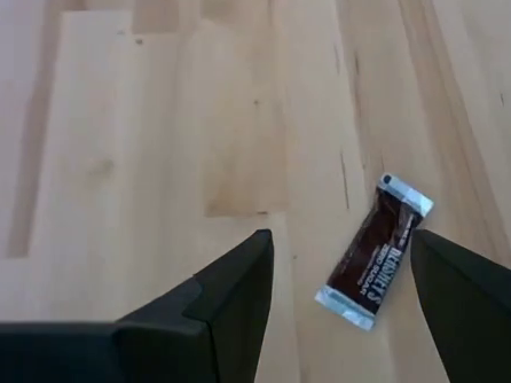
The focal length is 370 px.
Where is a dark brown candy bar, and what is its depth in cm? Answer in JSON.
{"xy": [351, 295], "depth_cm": 18.3}
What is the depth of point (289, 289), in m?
0.189
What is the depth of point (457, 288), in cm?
7.8
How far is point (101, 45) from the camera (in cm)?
22.9
